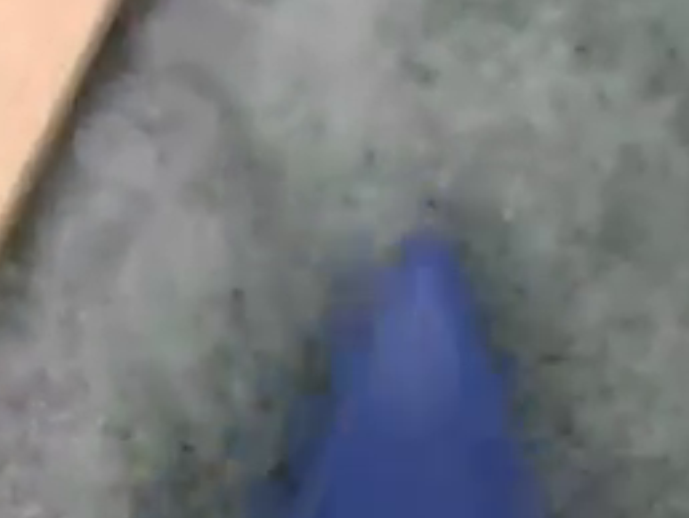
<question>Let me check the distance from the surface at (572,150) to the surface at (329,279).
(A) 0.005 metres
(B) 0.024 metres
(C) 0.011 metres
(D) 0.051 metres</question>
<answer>B</answer>
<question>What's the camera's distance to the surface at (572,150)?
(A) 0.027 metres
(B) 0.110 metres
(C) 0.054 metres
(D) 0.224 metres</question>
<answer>B</answer>
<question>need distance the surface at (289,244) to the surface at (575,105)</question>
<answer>0.027 metres</answer>
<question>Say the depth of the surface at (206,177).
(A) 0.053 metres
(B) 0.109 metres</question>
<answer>B</answer>
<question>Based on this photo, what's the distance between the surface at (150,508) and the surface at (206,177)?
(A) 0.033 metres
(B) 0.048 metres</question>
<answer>A</answer>
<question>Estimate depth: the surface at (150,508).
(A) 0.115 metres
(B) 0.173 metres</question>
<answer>A</answer>
